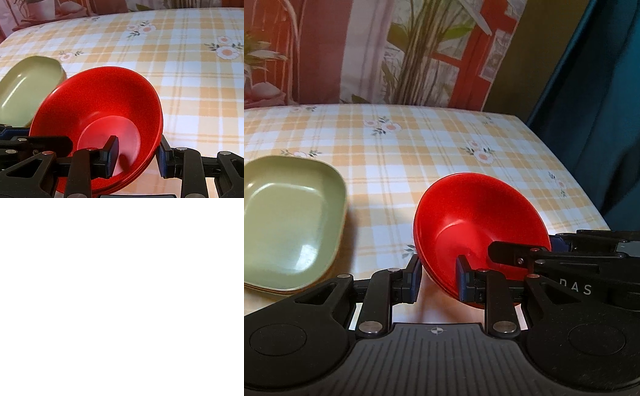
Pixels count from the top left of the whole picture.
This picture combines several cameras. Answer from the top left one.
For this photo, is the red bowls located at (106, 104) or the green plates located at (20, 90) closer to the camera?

The red bowls.

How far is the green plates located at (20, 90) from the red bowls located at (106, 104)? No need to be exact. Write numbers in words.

Two hundred fifty-six millimetres.

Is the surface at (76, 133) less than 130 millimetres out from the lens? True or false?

False.

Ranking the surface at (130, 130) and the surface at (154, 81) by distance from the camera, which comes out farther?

The surface at (154, 81).

